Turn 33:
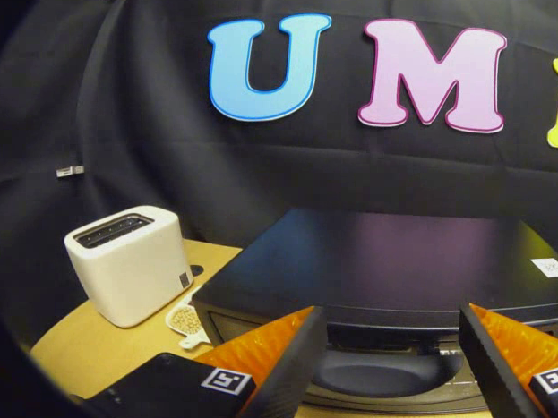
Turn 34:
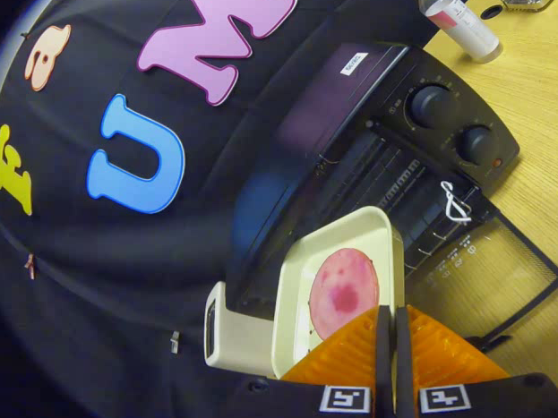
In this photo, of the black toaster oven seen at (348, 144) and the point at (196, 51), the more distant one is the point at (196, 51).
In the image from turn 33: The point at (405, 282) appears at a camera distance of 0.192 metres.
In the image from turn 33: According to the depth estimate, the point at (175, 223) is 0.473 metres from the camera.
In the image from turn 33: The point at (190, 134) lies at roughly 0.709 metres from the camera.
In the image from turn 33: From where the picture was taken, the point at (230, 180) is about 0.719 metres away.
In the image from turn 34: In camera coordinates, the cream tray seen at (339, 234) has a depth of 0.216 metres.
